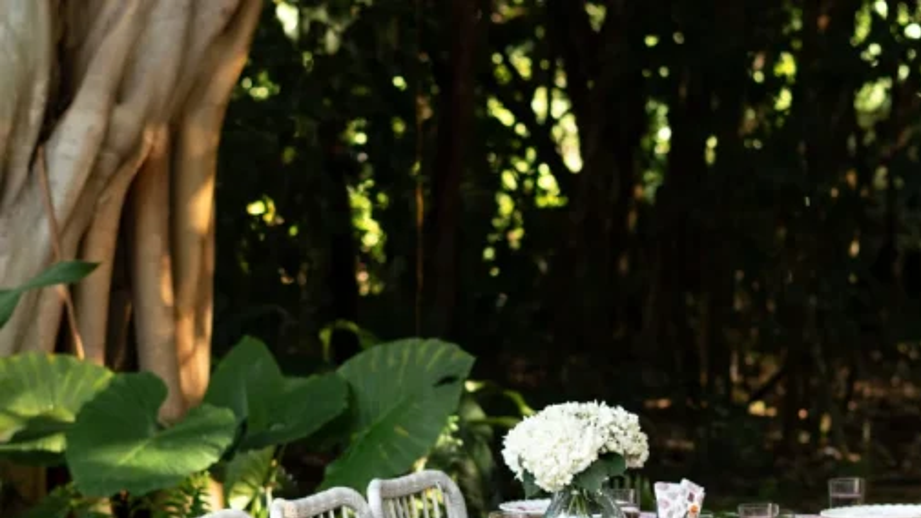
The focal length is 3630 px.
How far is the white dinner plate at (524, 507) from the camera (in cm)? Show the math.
Endpoints: (498, 507), (550, 505)
Real span ≈ 12.3 cm
Span in the image = √((550 − 498)² + (507 − 505)²) = 52 px
Depth = focal length × real span / span in the image = 3630 × 12.3 / 52 = 858.6 cm
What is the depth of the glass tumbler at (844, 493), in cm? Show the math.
Endpoints: (827, 492), (865, 492)
Real span ≈ 9.0 cm
Span in the image = 865 − 827 = 38 px
Depth = focal length × real span / span in the image = 3630 × 9.0 / 38 = 859.7 cm
